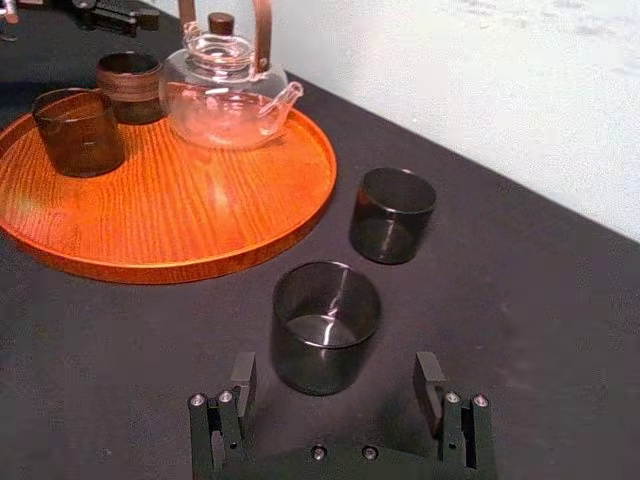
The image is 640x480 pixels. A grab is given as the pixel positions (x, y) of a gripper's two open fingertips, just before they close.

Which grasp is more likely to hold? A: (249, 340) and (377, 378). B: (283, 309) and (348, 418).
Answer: A

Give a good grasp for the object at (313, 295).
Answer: [[256, 311], [390, 342]]

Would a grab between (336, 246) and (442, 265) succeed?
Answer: No

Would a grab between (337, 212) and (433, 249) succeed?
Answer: Yes

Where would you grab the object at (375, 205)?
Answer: [[344, 202], [438, 231]]

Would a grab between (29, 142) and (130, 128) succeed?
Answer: Yes

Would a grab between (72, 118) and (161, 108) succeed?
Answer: No

